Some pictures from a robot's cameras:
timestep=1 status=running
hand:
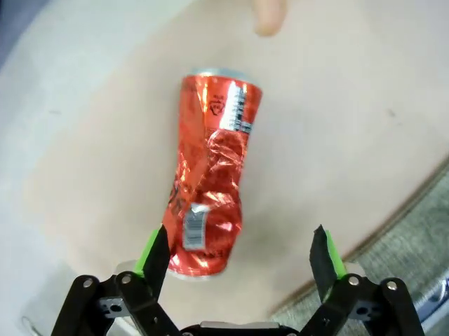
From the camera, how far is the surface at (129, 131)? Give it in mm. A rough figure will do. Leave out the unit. 185
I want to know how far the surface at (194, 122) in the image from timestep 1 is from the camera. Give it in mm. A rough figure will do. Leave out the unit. 136
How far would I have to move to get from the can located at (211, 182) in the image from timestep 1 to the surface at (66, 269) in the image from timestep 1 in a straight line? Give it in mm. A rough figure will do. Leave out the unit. 194
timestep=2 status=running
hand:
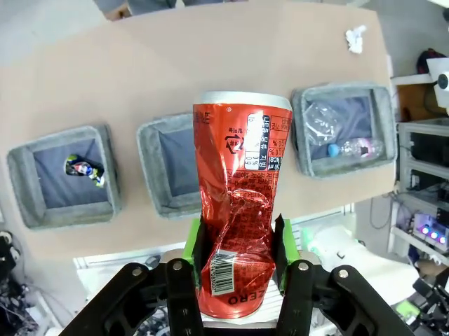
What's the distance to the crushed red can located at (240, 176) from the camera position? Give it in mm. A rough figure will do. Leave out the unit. 113
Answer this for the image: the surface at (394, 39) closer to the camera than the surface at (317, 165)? No
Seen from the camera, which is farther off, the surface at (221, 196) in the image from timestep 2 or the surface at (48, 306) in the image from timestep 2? surface at (48, 306) in the image from timestep 2
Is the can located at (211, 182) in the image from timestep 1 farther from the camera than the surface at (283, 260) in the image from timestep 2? Yes
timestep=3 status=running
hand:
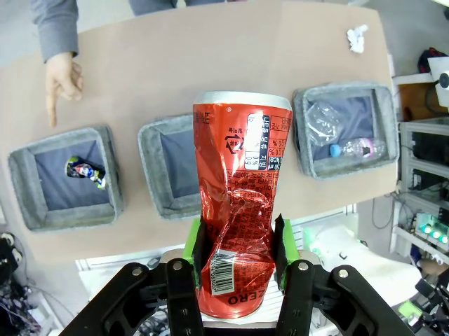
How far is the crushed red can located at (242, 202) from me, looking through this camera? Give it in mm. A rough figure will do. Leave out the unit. 120
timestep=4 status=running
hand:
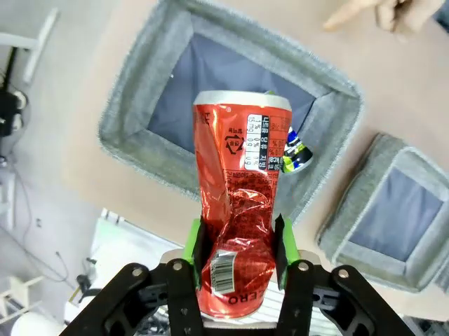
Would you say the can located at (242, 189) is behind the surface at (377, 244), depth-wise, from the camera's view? No
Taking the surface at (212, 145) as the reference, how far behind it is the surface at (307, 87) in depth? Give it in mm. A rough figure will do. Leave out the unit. 225
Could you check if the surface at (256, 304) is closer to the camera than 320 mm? Yes
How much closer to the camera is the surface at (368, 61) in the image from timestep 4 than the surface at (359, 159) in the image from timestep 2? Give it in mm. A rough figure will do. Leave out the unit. 301
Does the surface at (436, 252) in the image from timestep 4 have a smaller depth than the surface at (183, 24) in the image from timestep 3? Yes
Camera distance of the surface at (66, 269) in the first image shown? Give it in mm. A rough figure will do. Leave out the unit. 210
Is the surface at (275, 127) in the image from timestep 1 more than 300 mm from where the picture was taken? No
